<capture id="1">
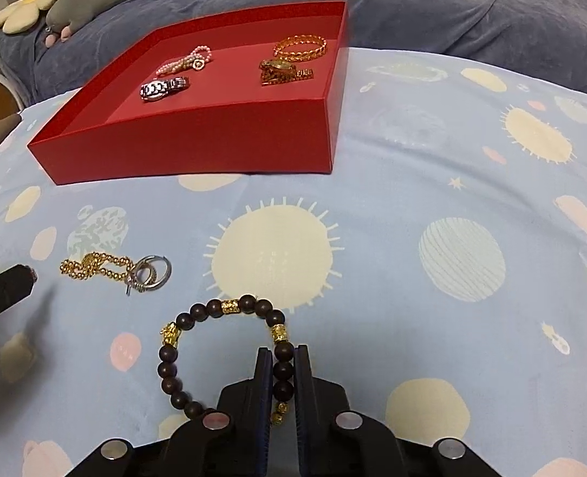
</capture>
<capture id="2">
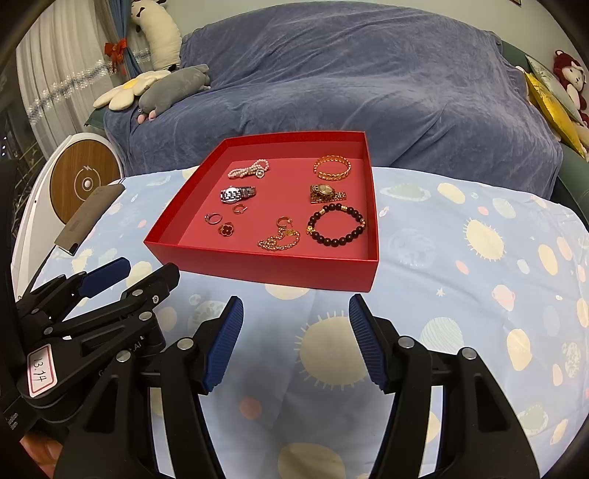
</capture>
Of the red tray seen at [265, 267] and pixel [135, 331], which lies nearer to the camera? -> Pixel [135, 331].
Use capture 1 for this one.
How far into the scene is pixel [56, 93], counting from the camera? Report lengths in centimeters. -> About 85.7 centimetres.
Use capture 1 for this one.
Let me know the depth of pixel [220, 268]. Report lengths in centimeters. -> About 16.3 centimetres.
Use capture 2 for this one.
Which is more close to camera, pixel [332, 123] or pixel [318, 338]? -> Pixel [318, 338].
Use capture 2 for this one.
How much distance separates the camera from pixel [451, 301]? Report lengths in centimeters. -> About 17.5 centimetres.
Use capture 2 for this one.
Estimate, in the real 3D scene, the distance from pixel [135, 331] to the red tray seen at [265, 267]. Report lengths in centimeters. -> About 12.9 centimetres.
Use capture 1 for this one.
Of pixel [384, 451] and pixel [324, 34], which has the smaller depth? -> Pixel [384, 451].
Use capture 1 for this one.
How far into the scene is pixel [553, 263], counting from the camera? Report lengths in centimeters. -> About 13.8 centimetres.
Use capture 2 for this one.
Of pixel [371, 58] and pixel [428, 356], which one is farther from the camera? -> Pixel [371, 58].
